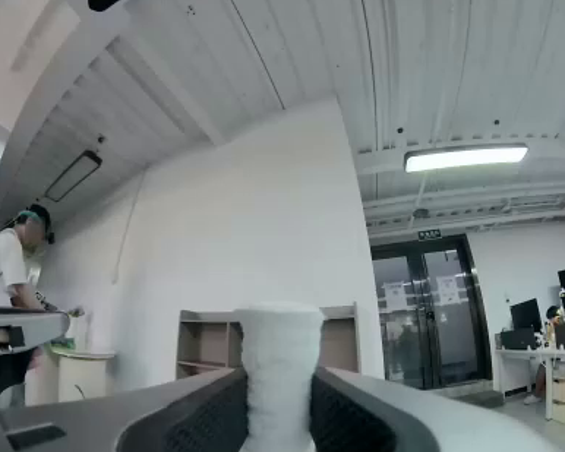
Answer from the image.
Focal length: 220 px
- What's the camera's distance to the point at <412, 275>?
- Depth: 3.37m.
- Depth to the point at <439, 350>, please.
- The camera is 2.68m from the point at <439, 350>.
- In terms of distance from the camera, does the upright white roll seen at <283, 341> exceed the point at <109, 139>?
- no
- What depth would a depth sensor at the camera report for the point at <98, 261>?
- It's about 1.81m away.
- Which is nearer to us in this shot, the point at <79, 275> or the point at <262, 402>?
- The point at <262, 402> is the nearer one.
